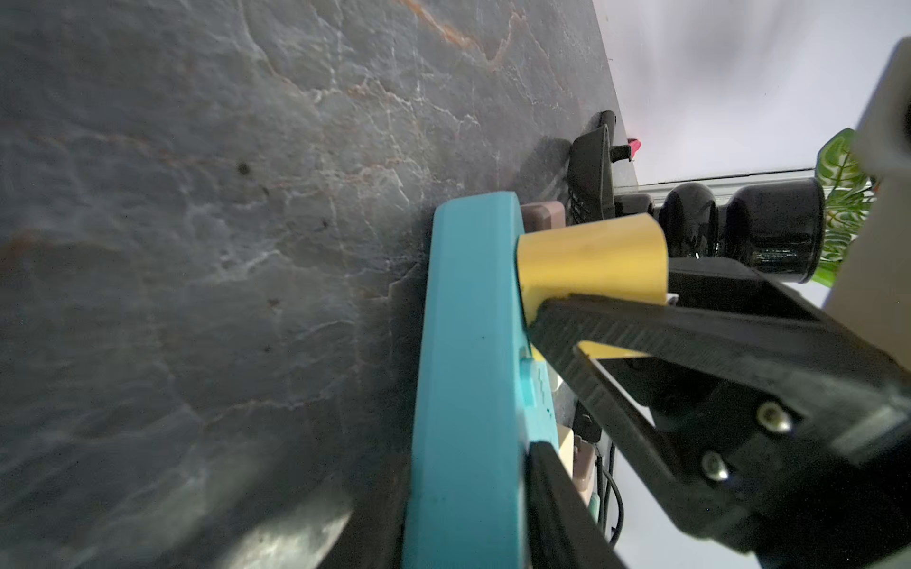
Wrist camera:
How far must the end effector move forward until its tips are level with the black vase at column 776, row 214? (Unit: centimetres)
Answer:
21.2cm.
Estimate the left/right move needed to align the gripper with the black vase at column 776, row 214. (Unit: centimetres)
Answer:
Right: 27.9cm.
